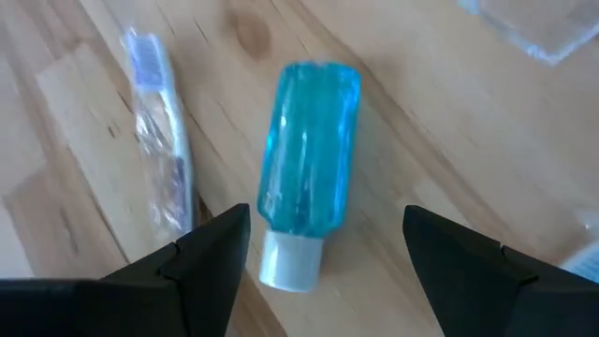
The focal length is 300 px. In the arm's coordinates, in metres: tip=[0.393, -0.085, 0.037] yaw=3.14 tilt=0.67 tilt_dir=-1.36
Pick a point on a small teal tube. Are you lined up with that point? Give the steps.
Small teal tube: pixel (309, 150)
Where the gripper would land if it went straight down: (330, 225)
Offset right in the image ≈ -0.006 m
Offset up in the image ≈ 0.026 m
Image right, in the arm's axes = (cos(yaw), sin(yaw)) = (cos(3.14), sin(3.14)) = (-1.000, 0.002)
Image up, in the arm's axes = (-sin(yaw), cos(yaw)) = (-0.002, -1.000)
Move = offset right × image right + offset up × image up = -0.006 × (-1.000, 0.002) + 0.026 × (-0.002, -1.000) = (0.006, -0.026) m
New position = tip + move = (0.393, -0.085) + (0.006, -0.026) = (0.399, -0.111) m
Length of the move = √(0.006² + (-0.026)²) = 0.027 m
Lined up (within 0.02 m)? 0.027 ≥ 0.02, so no
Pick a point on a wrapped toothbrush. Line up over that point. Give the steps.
Wrapped toothbrush: pixel (159, 159)
Where the gripper would land if it went straight down: (330, 225)
Offset right in the image ≈ -0.083 m
Offset up in the image ≈ 0.035 m
Image right, in the arm's axes = (cos(yaw), sin(yaw)) = (cos(3.14), sin(3.14)) = (-1.000, 0.002)
Image up, in the arm's axes = (-sin(yaw), cos(yaw)) = (-0.002, -1.000)
Move = offset right × image right + offset up × image up = -0.083 × (-1.000, 0.002) + 0.035 × (-0.002, -1.000) = (0.083, -0.035) m
New position = tip + move = (0.393, -0.085) + (0.083, -0.035) = (0.476, -0.120) m
Length of the move = √(0.083² + (-0.035)²) = 0.090 m
Lined up before moving (within 0.02 m)? 0.090 ≥ 0.02, so no
